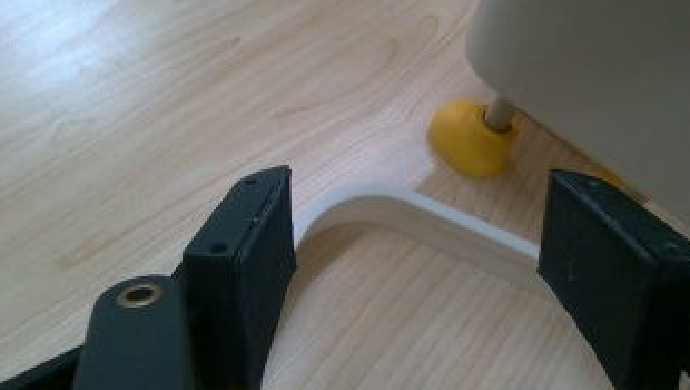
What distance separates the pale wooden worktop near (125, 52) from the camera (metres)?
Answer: About 0.262 metres.
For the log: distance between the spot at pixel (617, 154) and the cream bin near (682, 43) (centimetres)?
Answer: About 4.6 centimetres.
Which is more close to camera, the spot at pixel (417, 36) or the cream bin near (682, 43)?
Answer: The cream bin near (682, 43).
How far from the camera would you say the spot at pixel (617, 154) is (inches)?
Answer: About 6.4 inches.
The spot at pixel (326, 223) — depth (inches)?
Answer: About 8.4 inches.
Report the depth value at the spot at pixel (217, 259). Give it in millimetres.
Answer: About 71 millimetres.
